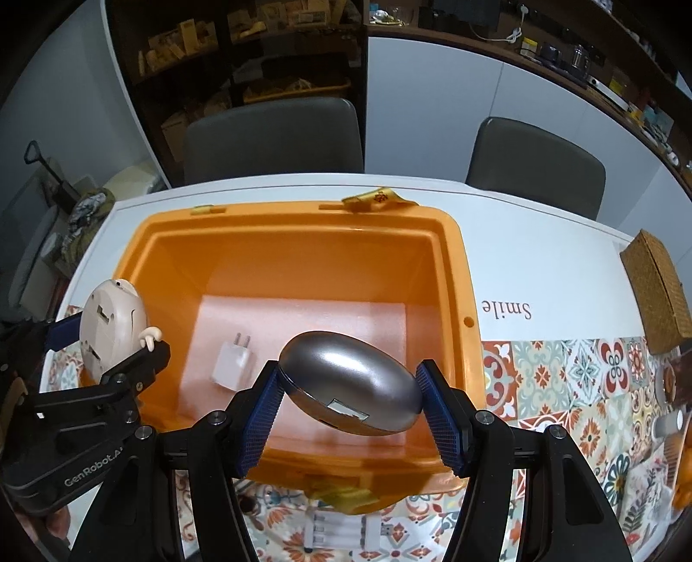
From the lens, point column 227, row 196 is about 0.427 m away.
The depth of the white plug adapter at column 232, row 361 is 0.248 m.
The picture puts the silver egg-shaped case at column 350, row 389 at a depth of 0.094 m.
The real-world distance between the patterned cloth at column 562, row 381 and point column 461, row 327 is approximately 0.265 m.
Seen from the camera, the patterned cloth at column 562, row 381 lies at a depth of 0.262 m.
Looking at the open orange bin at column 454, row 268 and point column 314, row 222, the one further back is point column 314, row 222.
